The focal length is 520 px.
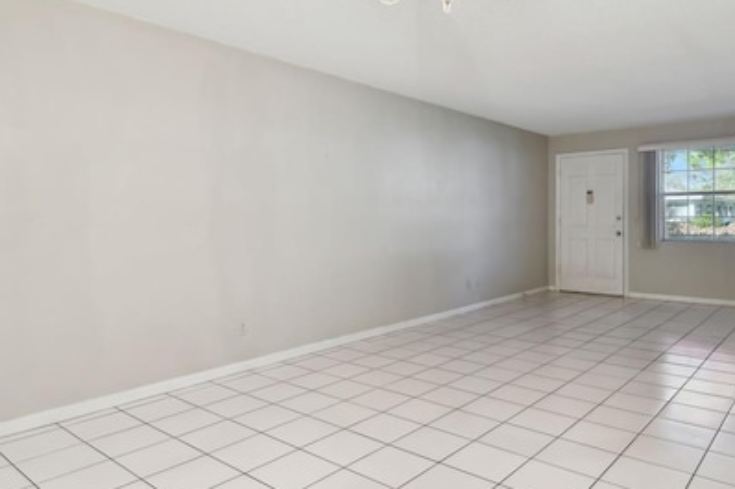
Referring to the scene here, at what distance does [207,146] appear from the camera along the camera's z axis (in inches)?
154

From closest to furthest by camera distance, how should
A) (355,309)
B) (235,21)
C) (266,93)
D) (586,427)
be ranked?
(586,427)
(235,21)
(266,93)
(355,309)

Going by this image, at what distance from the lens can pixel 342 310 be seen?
4929 mm

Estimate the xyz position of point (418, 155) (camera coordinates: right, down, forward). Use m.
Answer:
(0.57, -0.98, 5.68)

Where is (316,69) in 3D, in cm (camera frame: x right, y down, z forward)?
(-43, -155, 456)

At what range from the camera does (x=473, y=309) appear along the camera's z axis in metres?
6.51

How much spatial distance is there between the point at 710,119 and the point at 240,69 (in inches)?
230

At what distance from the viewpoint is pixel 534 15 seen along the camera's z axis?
10.7 feet

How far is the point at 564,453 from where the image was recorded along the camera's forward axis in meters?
2.57

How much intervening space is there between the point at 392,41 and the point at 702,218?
17.2ft

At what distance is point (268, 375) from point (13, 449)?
1596mm

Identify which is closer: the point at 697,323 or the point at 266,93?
the point at 266,93

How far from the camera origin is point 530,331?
5298 mm

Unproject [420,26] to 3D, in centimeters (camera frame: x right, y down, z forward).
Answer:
(37, -151, 352)

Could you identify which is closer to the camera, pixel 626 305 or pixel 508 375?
pixel 508 375

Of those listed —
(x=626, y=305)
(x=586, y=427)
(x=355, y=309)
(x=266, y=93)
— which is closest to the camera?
(x=586, y=427)

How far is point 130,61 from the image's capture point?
3500 mm

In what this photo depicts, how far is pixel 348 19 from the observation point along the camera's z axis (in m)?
3.42

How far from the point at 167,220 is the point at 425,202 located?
2931 mm

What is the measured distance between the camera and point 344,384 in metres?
3.78

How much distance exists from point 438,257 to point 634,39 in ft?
10.1

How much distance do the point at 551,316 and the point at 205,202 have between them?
413 cm

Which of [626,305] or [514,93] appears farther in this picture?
[626,305]
